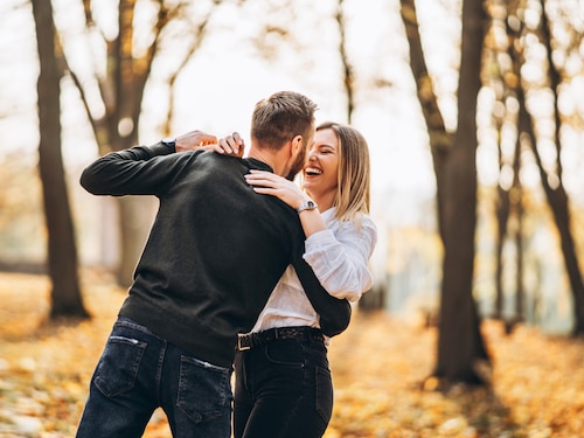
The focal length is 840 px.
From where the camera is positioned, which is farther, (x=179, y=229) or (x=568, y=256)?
(x=568, y=256)

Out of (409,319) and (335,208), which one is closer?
(335,208)

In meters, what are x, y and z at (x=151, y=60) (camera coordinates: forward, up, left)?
(19.06, 3.63, 3.22)

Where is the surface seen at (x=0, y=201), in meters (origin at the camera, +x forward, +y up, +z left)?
(38.22, 0.81, 13.40)

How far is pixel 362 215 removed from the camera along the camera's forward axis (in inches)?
138

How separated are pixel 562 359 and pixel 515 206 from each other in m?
10.3

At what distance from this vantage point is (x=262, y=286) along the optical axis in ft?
10.0

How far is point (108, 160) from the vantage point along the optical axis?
10.5 ft

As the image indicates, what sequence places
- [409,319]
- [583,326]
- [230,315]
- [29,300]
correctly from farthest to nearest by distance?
1. [409,319]
2. [583,326]
3. [29,300]
4. [230,315]

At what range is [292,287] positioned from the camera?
131 inches

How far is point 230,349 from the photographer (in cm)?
300

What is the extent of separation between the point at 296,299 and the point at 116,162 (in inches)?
34.8

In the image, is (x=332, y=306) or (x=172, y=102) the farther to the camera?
(x=172, y=102)

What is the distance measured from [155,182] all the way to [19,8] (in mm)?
14979

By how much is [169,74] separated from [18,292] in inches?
279

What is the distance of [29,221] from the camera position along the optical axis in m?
56.5

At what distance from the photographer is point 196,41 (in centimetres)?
2097

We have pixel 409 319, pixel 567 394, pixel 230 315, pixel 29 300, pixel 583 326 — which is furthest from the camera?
pixel 409 319

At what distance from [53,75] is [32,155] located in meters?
26.8

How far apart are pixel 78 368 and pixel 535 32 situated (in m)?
13.3

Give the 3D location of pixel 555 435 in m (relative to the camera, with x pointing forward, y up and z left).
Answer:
(8.65, -2.21, -2.69)

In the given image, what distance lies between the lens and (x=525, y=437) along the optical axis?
8.45 m

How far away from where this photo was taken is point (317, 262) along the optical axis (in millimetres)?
3075
